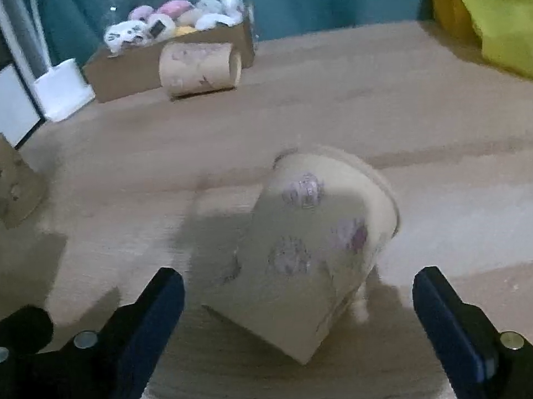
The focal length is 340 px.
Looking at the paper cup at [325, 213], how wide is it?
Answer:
My estimate is 0.056 meters.
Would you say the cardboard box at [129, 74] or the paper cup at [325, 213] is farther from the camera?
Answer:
The more distant is the cardboard box.
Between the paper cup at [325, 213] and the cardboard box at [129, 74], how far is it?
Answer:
Around 0.415 meters.
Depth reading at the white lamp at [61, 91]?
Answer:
That's 0.458 meters.
